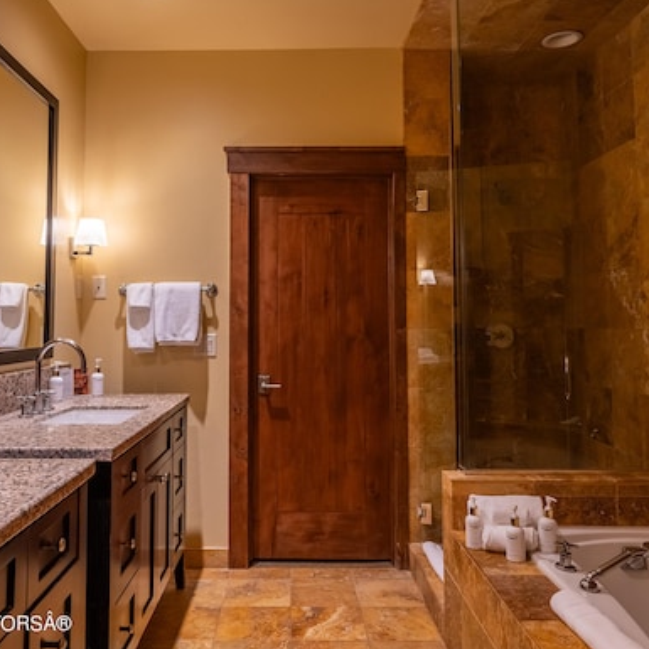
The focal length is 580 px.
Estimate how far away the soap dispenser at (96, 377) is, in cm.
277.3
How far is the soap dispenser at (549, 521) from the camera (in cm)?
174.2
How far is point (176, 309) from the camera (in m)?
2.912
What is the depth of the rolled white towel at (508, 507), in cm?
189.6
